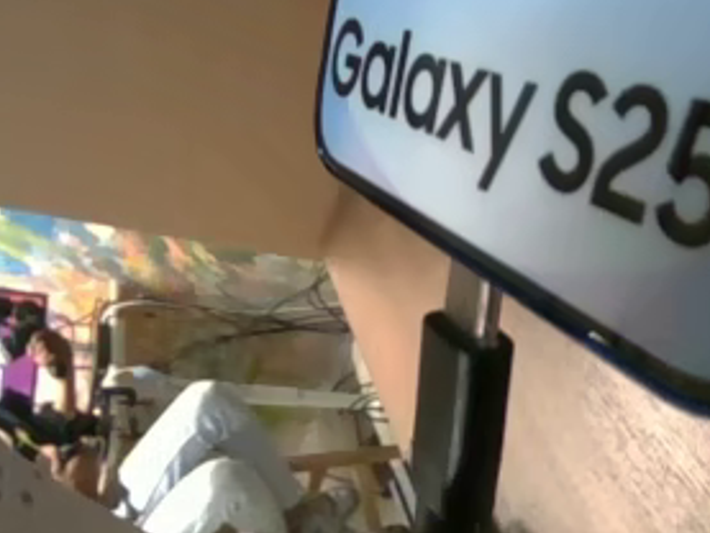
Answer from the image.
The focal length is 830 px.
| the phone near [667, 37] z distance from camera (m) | 0.053 |
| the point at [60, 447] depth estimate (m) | 2.181 |
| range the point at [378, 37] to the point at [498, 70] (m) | 0.023 |
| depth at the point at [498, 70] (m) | 0.069 |
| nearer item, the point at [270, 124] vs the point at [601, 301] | point at [601, 301] |
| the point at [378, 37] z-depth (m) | 0.089 |
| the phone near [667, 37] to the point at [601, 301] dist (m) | 0.019 |
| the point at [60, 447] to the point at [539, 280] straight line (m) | 2.288 |
